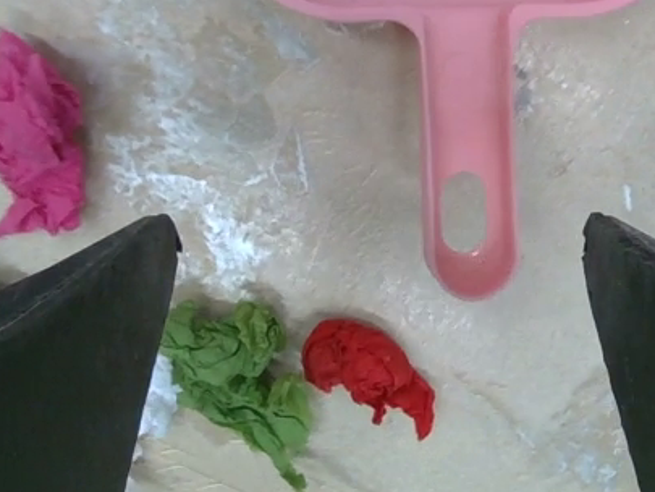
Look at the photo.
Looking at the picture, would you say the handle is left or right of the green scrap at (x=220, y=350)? Right
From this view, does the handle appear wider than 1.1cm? Yes
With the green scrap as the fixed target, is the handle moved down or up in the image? Down
